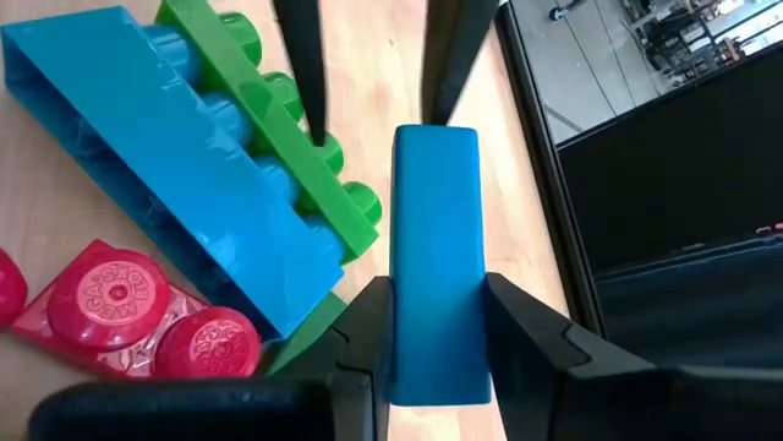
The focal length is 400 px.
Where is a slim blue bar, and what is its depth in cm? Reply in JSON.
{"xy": [442, 368], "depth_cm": 9.5}
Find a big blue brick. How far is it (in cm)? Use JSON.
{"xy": [93, 80], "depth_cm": 12.4}
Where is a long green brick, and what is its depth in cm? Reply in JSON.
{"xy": [233, 77], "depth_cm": 15.8}
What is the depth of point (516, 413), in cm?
8.2
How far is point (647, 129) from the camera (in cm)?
124.0
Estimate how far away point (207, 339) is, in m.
0.117
